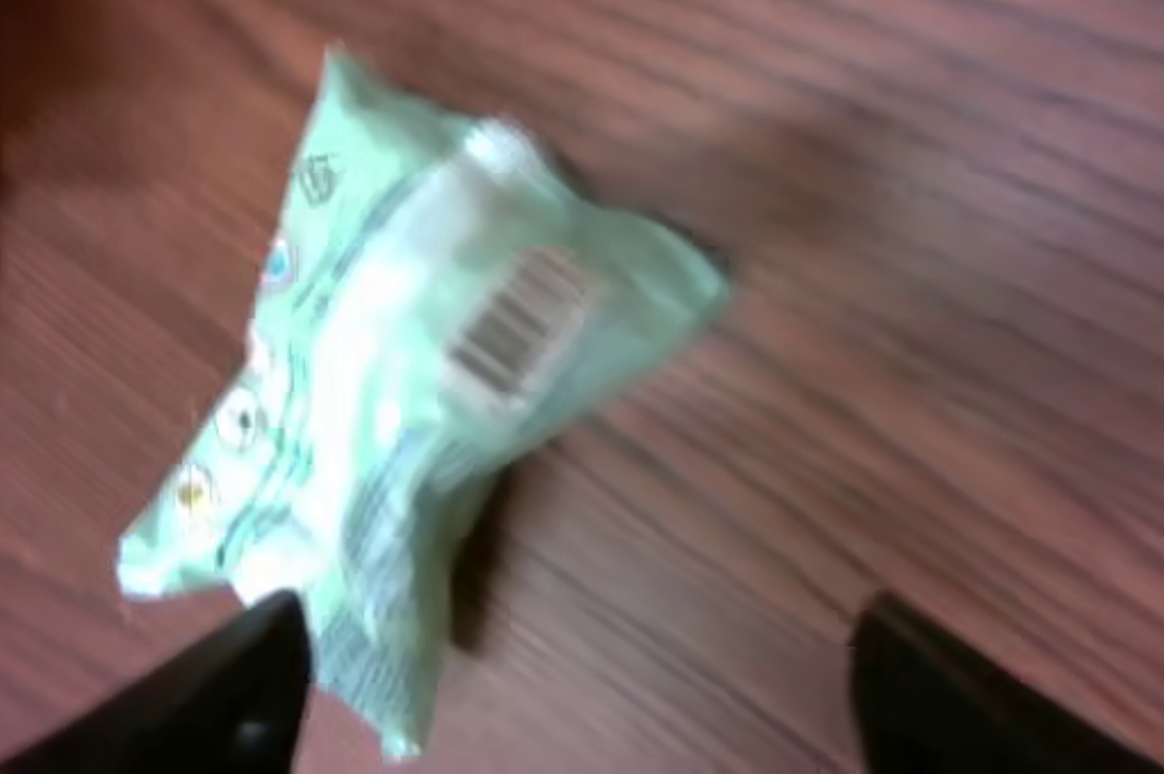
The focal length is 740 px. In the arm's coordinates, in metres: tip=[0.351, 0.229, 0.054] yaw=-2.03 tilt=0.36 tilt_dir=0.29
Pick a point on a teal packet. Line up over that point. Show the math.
Teal packet: at (474, 299)
Going straight down, the gripper lands at: (653, 479)
Gap right in the image ≈ -0.025 m
Gap up in the image ≈ 0.040 m
Image right, in the arm's axes = (cos(yaw), sin(yaw)) = (cos(-2.03), sin(-2.03)) = (-0.443, -0.896)
Image up, in the arm's axes = (-sin(yaw), cos(yaw)) = (0.896, -0.443)
Move = gap right × image right + gap up × image up = -0.025 × (-0.443, -0.896) + 0.040 × (0.896, -0.443) = (0.047, 0.005) m
New position = tip + move = (0.351, 0.229) + (0.047, 0.005) = (0.398, 0.234) m
Distance to move = √(0.047² + 0.005²) = 0.047 m
Lined up before the move (within 0.02 m)? 0.047 ≥ 0.02, so no
